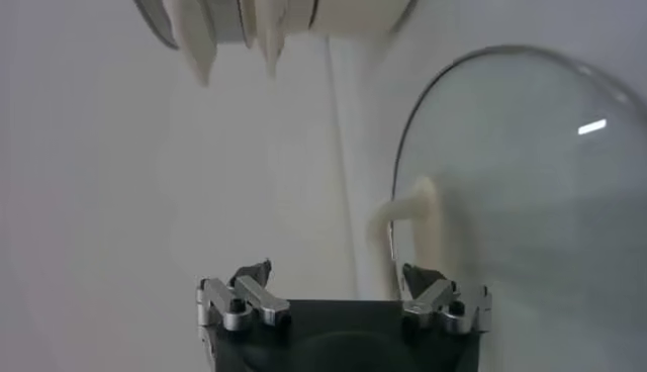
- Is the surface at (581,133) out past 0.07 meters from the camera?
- Yep.
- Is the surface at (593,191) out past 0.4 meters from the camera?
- Nope.
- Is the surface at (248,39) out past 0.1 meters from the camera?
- Yep.
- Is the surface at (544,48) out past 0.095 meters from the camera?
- Yep.
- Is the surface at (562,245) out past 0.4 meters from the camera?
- Nope.
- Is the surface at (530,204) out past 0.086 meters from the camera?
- Yep.
